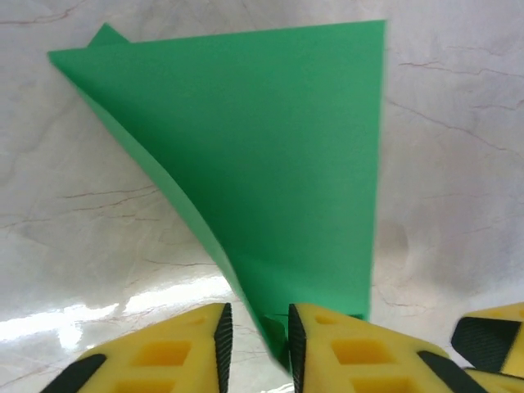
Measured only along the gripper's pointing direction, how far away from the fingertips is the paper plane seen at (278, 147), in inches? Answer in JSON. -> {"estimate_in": 1.8}
